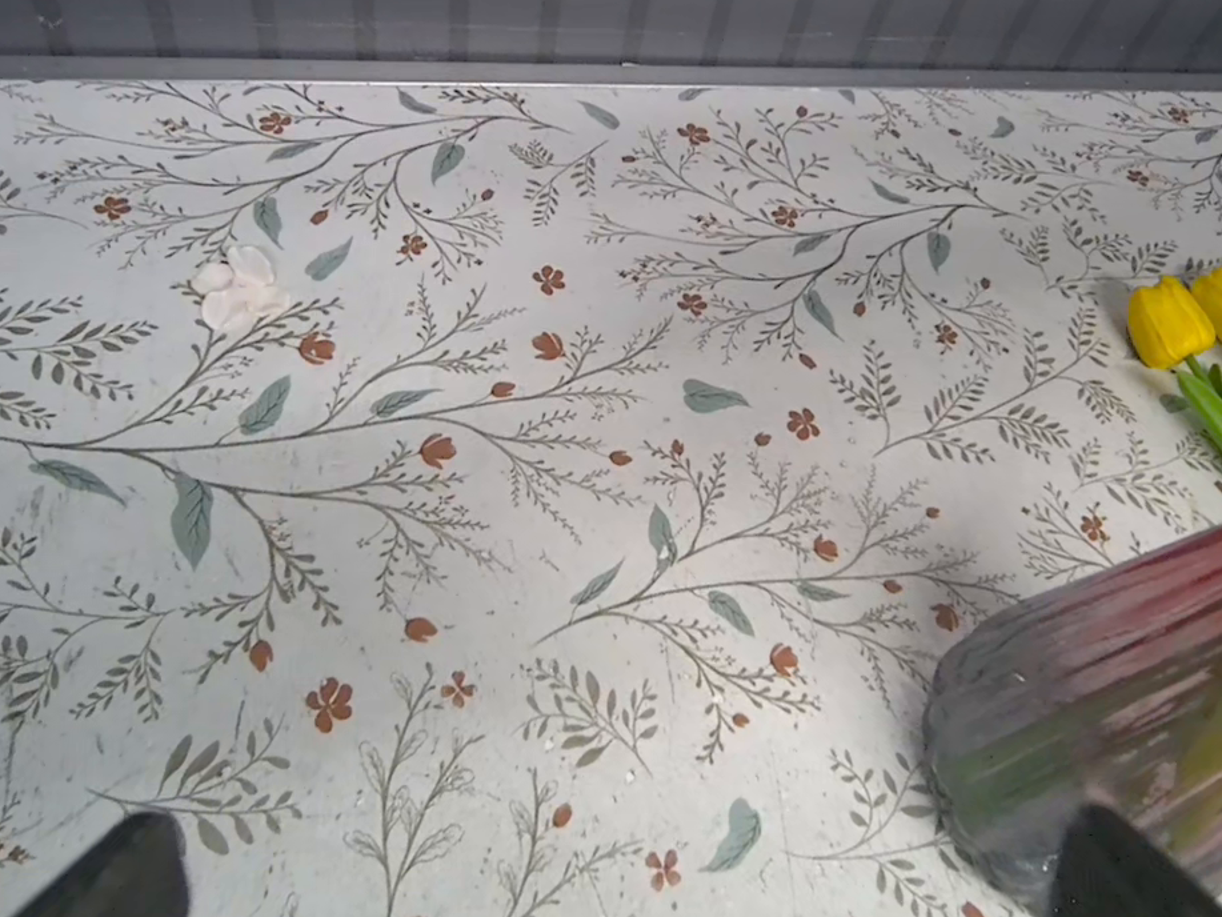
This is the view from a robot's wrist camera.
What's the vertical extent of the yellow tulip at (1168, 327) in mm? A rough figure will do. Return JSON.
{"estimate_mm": 33}
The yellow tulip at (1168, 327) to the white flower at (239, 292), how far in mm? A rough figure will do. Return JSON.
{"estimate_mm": 466}
